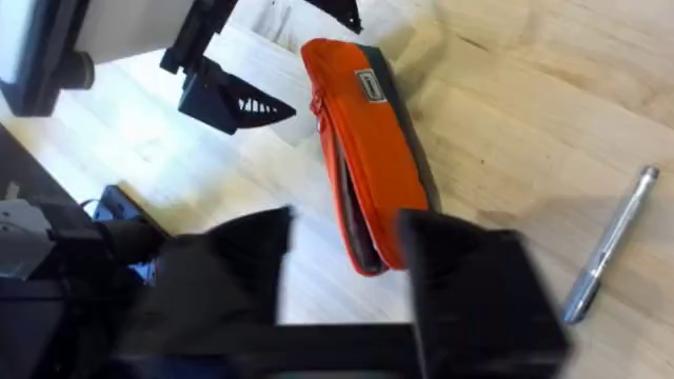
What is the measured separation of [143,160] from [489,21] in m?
0.472

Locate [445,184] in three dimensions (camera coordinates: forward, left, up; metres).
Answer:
(0.371, -0.101, -0.001)

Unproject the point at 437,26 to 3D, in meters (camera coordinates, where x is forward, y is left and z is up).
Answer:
(0.382, -0.095, 0.156)

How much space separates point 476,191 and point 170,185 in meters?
0.393

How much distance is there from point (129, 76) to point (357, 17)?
409mm

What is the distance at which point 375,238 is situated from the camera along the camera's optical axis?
302 mm

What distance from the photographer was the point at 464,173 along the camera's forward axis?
0.365 m

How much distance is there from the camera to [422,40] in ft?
1.270

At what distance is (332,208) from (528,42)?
0.247m

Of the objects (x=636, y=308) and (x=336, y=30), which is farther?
(x=336, y=30)

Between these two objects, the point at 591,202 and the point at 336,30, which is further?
the point at 336,30

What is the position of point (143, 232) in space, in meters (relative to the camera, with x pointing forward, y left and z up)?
(0.509, 0.261, -0.064)

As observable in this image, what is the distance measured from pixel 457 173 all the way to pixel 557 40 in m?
0.144

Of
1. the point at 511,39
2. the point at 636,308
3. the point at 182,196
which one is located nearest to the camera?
the point at 636,308

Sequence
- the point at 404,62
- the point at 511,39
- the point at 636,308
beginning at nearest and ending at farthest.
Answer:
the point at 636,308
the point at 511,39
the point at 404,62

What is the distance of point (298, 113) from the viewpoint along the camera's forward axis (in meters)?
0.443

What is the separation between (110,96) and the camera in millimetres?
579

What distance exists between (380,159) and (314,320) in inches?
8.19

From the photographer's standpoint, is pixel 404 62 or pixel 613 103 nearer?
pixel 613 103

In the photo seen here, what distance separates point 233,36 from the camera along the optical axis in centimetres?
48.6

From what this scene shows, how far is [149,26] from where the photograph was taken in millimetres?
235

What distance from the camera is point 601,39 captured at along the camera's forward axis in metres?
0.325

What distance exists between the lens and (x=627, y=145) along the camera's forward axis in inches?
12.36
